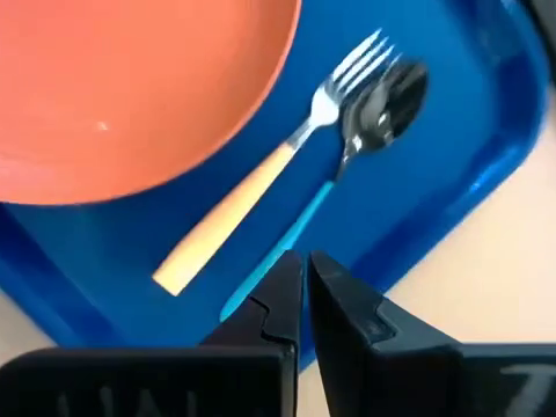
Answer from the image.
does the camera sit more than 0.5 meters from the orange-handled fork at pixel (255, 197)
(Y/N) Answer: N
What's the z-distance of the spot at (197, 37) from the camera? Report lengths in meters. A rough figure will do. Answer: That's 0.22 meters.
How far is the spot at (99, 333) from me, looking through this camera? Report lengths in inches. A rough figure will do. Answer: The depth is 9 inches.
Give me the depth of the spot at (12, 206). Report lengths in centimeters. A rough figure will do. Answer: I'd estimate 22 centimeters.
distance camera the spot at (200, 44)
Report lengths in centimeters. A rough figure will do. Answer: I'd estimate 22 centimeters.
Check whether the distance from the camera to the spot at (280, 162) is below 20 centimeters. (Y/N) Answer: N
